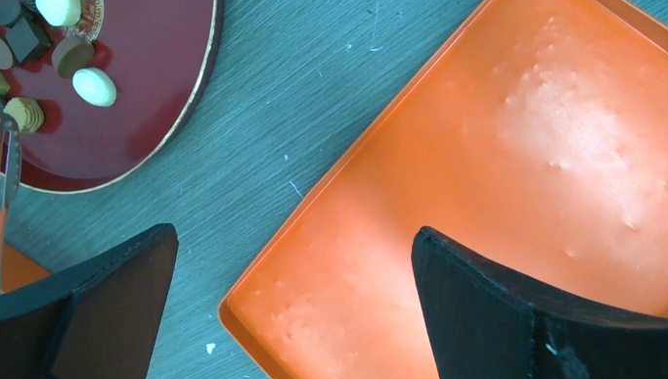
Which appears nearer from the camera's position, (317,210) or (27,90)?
(317,210)

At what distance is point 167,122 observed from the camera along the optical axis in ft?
1.046

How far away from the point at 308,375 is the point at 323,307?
2.23 inches

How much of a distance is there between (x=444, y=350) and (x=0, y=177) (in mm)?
241

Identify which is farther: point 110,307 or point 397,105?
point 397,105

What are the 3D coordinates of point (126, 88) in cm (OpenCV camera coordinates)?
(-16.7, -8.1, 32.5)

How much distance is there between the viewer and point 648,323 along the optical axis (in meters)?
0.069

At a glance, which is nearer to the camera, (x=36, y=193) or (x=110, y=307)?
(x=110, y=307)

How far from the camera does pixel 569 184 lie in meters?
0.264

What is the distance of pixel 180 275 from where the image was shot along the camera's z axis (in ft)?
1.114

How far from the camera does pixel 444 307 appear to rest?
0.395ft

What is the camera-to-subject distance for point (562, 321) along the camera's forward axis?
7.0 centimetres

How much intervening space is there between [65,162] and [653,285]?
1.434 feet

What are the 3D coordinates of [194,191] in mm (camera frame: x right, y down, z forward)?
(-111, 1, 326)

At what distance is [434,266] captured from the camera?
0.423 feet

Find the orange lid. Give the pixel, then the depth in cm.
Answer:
[526, 140], 26.6 cm

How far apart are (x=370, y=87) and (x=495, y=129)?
8.3cm

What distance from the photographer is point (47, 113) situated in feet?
1.139
